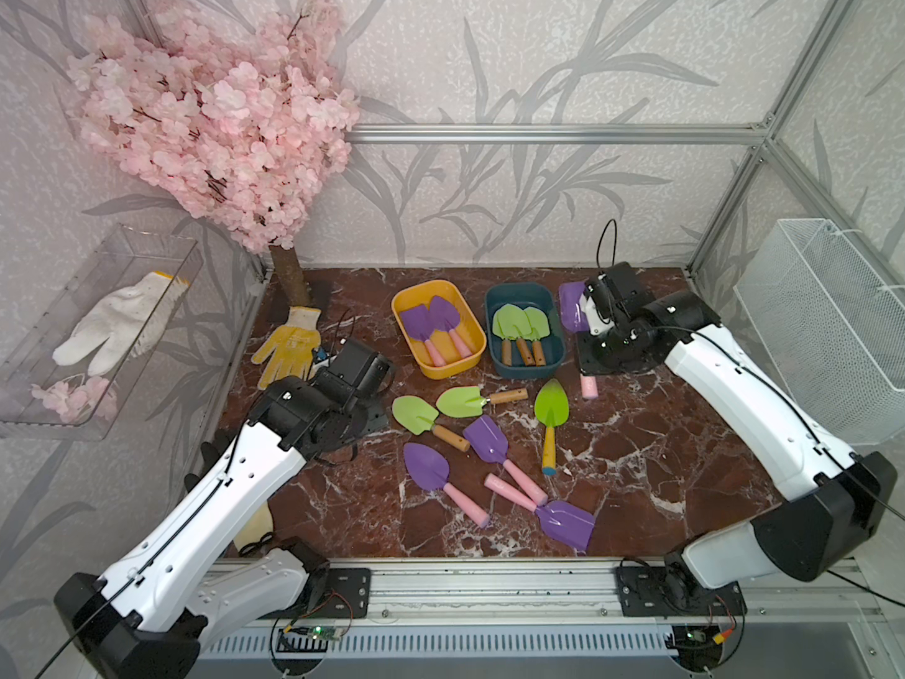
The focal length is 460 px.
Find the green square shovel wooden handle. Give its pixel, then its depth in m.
(501, 325), 1.095 m
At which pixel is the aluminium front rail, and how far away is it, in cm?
(838, 593), 75.4 cm
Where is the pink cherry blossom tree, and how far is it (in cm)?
(245, 120), 67.1 cm
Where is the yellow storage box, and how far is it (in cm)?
(437, 329), 109.2 cm
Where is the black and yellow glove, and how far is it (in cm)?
(260, 525), 81.2 cm
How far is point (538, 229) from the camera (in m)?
1.194
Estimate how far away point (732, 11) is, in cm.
81.1
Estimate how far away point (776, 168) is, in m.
0.947
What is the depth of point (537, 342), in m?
1.061
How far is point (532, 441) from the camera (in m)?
0.921
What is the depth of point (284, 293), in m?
1.107
